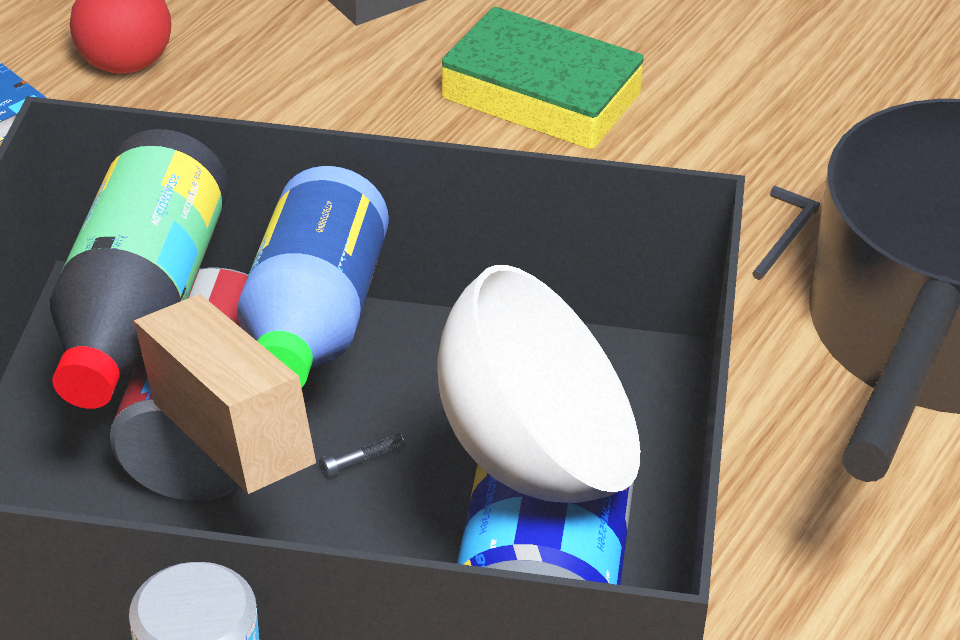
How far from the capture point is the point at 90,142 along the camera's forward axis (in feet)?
3.73

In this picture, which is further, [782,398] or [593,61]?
[593,61]

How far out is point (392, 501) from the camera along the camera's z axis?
1.07m

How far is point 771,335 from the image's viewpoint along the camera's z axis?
1.17m

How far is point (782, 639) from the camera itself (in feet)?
3.31

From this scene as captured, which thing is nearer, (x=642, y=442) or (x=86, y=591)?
(x=86, y=591)

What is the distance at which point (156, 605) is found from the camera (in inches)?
33.26

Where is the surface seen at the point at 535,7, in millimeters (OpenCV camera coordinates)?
(39, -219, 1417)

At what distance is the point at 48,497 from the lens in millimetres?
1064

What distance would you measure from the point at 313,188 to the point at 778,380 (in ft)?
0.94

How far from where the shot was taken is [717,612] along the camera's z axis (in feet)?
3.35

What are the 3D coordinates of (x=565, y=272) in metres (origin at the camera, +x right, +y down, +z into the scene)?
(0.049, -0.027, 1.149)

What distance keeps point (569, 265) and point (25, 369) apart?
0.31 meters

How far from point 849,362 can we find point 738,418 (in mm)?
77

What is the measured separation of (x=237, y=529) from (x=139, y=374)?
0.10m

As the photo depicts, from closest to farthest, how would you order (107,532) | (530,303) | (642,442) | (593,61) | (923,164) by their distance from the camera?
(107,532) → (530,303) → (642,442) → (923,164) → (593,61)

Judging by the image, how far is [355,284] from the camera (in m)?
1.04
